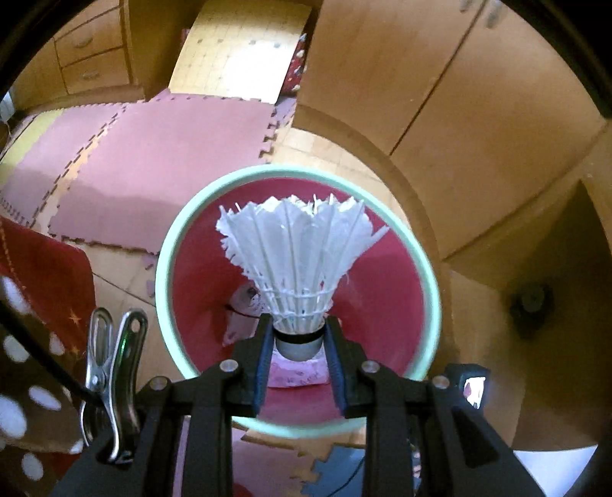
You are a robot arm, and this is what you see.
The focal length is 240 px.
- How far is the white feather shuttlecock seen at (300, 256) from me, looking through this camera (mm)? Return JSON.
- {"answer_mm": 93}
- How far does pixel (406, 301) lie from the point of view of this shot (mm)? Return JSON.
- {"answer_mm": 236}
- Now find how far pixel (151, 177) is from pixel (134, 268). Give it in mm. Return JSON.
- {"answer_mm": 225}
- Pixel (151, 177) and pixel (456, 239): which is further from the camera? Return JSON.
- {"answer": "pixel (151, 177)"}
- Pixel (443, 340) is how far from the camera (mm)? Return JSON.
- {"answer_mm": 357}
